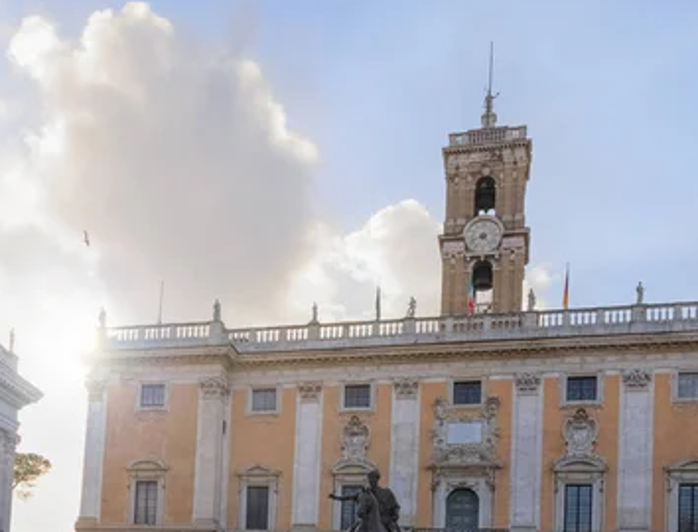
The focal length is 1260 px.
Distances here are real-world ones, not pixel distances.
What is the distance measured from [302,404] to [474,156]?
15.2m

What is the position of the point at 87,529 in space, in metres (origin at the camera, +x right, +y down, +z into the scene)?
(-11.47, 11.56, 54.50)

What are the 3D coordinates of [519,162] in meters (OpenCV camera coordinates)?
(7.97, -4.83, 60.08)

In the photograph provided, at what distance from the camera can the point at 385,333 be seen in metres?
54.9

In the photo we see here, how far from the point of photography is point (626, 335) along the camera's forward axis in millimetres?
50800

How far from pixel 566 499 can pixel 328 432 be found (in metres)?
10.4

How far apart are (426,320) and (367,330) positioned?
268cm

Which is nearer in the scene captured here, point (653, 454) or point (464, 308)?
point (653, 454)

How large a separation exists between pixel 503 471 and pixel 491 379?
152 inches

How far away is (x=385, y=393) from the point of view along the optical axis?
53.8 metres

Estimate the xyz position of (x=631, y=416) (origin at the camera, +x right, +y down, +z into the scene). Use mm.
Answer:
(11210, 6000, 50597)

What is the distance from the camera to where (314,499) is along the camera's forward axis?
53187mm

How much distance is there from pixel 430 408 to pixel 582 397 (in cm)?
624

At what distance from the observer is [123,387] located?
56.1 metres

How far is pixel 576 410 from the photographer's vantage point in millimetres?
51206

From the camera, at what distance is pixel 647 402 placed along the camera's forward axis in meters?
50.5

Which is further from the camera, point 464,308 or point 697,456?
point 464,308

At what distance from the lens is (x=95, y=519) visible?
54635 mm

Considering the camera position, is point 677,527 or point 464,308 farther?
point 464,308

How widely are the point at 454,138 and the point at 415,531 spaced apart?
2130 centimetres

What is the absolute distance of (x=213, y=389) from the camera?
54.5 m
